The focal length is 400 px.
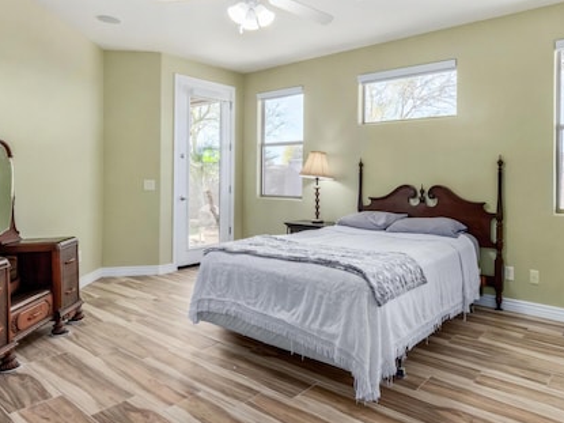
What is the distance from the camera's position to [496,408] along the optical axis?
82.9 inches

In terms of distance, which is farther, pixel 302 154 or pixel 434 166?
pixel 302 154

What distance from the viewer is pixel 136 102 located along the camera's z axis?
17.0ft

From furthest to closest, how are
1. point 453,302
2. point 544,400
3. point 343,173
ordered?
point 343,173, point 453,302, point 544,400

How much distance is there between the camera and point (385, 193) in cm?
440

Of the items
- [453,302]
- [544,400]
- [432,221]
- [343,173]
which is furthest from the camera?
[343,173]

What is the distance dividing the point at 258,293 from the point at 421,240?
147cm

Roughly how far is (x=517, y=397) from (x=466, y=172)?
2.16 meters

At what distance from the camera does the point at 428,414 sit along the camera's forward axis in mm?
2107

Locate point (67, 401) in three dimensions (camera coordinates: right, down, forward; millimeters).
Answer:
(-1139, 1022, 2498)

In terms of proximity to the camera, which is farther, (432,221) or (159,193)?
(159,193)

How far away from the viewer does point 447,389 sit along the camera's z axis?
2321mm

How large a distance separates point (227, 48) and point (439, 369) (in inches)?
161

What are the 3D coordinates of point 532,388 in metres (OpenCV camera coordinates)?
(1.47, 1.04, 2.26)

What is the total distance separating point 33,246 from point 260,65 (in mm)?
3490

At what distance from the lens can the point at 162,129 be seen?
17.1ft

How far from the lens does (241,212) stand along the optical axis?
6174 mm

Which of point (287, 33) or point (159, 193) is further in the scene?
point (159, 193)

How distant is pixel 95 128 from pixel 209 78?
1.57 m

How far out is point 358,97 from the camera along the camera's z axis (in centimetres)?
461

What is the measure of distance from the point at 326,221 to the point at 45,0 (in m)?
3.52

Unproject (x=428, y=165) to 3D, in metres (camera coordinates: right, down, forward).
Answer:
(1.53, -0.48, 4.00)

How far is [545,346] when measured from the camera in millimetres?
2791
